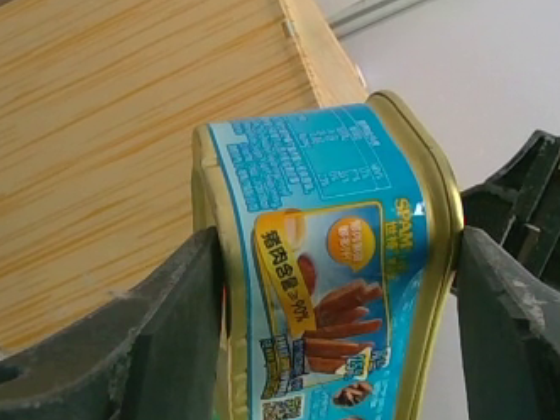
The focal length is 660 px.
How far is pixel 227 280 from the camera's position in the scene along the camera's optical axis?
0.462 ft

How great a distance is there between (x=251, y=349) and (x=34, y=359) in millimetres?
69

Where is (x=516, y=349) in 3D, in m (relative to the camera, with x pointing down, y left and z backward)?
(0.021, -0.035, -0.096)

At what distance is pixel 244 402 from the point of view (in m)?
0.161

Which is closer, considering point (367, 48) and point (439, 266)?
point (439, 266)

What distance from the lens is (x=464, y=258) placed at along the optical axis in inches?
5.30

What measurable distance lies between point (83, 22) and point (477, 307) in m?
0.512

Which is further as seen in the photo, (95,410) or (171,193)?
(171,193)

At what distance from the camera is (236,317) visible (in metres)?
0.144

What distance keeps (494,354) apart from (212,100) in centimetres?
41.5

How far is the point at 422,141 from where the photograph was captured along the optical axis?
5.83 inches

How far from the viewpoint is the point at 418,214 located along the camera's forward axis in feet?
0.455

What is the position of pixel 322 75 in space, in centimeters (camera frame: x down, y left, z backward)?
(-10.5, -3.3, -50.7)

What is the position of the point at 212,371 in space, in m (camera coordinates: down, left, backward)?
(0.031, 0.013, -0.133)

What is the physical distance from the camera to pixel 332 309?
0.479ft

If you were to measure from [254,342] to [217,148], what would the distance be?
44 millimetres

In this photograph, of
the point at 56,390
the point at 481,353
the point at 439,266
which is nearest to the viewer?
the point at 56,390

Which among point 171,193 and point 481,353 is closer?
point 481,353

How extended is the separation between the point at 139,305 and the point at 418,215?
6.3 cm

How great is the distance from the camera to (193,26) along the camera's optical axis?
1.706 feet

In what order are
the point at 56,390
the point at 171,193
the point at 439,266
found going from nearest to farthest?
the point at 56,390, the point at 439,266, the point at 171,193

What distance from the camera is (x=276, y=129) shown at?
0.505 feet

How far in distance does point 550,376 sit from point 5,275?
51.4 centimetres
